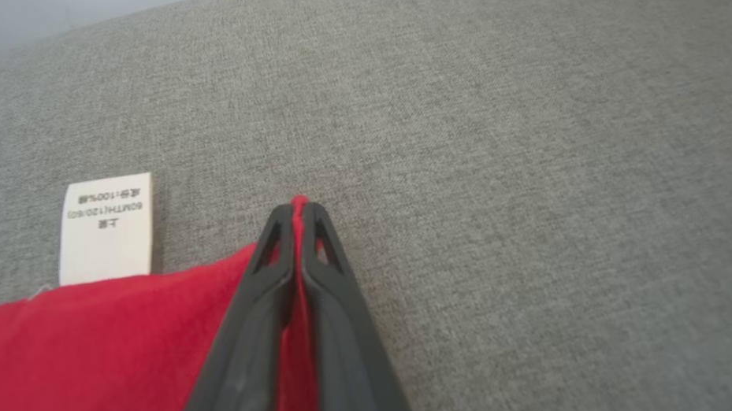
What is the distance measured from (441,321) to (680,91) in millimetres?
130

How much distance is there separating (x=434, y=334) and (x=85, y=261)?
9.2 cm

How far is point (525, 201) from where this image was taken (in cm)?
12.1

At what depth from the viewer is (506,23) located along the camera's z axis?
0.17m

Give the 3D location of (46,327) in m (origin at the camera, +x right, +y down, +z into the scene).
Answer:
(-0.078, 0.030, 0.086)

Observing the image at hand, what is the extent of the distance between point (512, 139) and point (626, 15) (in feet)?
0.33

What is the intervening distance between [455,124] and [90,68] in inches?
5.77

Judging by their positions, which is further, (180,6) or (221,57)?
(180,6)

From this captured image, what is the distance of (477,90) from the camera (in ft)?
0.47

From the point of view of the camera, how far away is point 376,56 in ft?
0.50

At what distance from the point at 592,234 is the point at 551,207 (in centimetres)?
1.2

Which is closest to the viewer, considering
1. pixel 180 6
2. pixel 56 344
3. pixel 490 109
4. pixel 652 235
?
pixel 56 344

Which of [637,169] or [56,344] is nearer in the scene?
[56,344]

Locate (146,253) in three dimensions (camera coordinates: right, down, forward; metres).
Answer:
(-0.059, 0.013, 0.098)

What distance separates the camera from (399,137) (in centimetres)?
13.1

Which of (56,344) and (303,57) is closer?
(56,344)

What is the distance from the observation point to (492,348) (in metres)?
0.10

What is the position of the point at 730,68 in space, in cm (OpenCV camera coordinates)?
(14.3, -5.4, 16.3)

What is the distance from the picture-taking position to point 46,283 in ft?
0.31

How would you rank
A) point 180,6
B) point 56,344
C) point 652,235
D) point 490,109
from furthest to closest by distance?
point 180,6
point 490,109
point 652,235
point 56,344

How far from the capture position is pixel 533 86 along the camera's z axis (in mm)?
148

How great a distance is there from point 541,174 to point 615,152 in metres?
0.03

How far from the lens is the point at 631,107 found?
0.477ft
